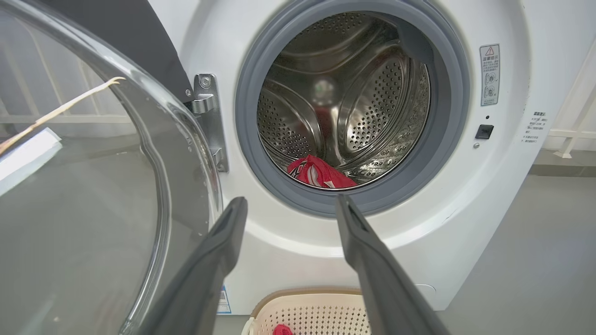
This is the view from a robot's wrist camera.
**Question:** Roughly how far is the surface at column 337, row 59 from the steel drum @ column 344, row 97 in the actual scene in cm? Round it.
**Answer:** ~11 cm

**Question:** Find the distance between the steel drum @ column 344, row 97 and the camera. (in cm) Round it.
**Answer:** ~64 cm

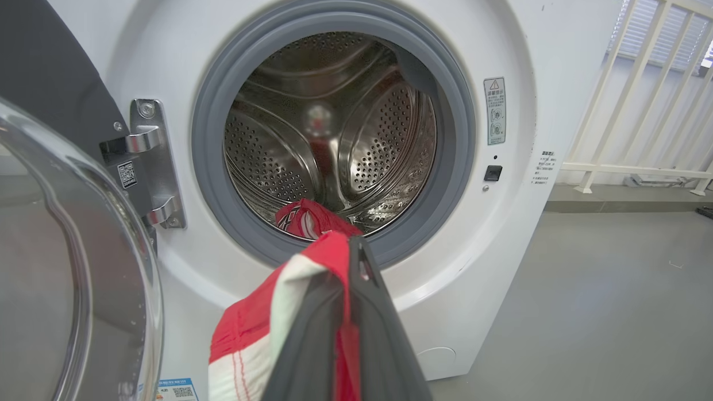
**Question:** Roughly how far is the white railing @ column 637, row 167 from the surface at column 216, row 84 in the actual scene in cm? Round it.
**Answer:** ~201 cm

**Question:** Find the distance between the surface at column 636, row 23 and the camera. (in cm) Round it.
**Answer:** ~109 cm

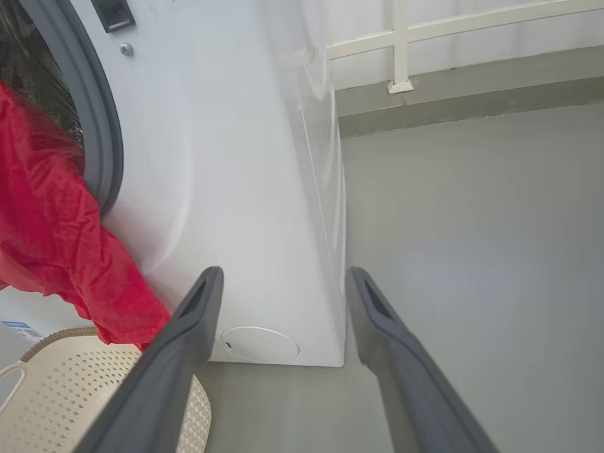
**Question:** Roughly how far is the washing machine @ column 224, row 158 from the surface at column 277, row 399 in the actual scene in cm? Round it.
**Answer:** ~35 cm

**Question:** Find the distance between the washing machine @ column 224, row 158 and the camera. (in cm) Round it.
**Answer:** ~21 cm

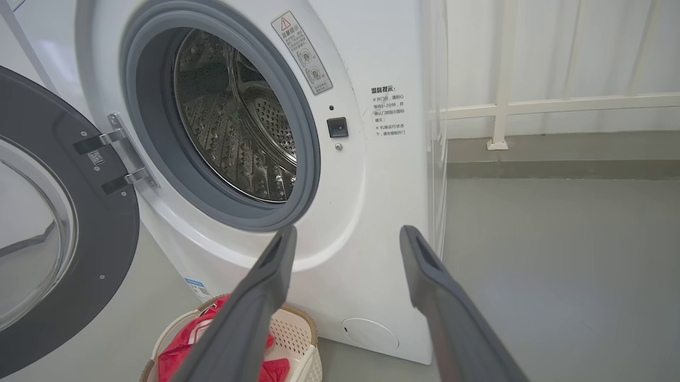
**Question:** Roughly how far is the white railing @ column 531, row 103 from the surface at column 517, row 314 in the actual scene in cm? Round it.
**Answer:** ~71 cm

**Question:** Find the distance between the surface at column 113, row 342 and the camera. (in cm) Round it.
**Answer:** ~65 cm

